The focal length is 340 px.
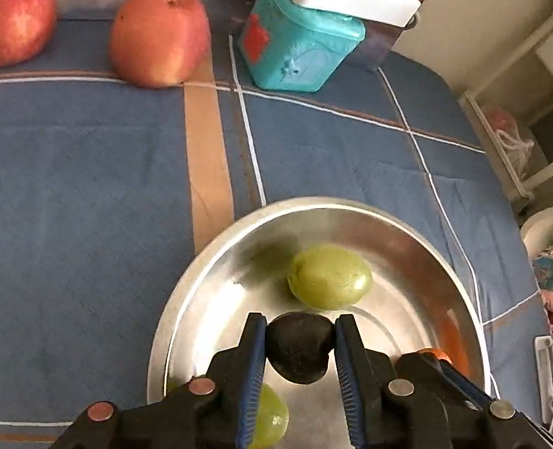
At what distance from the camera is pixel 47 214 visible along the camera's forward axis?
154mm

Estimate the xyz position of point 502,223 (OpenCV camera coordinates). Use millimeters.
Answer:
(285, -3, 358)

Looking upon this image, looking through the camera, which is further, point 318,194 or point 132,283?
point 318,194

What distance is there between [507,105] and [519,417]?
0.747 meters

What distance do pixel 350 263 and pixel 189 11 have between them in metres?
0.194

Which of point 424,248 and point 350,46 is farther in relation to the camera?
point 350,46

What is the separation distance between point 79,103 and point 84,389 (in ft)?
0.576

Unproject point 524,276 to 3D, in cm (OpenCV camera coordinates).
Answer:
(30.9, 6.4, 33.6)

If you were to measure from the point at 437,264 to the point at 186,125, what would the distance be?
0.203 metres

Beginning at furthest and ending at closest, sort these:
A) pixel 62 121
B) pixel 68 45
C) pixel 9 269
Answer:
pixel 68 45 → pixel 62 121 → pixel 9 269

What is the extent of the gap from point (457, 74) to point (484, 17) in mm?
130

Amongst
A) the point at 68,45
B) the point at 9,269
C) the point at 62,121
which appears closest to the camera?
the point at 9,269

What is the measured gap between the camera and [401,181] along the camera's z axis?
11.50 inches

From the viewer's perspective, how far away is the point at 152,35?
0.597 ft

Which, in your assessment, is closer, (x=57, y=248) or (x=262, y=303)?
(x=57, y=248)

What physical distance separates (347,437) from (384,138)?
0.872 feet

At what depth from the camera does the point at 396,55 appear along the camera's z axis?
0.436 meters

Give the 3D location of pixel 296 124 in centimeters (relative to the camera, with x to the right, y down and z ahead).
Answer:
(1.6, -8.1, 26.3)

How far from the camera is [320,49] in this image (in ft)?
0.792

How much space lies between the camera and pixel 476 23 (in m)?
0.386

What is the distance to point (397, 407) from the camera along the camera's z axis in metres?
0.068

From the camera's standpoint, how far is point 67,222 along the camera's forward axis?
158 mm

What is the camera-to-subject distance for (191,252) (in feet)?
0.591
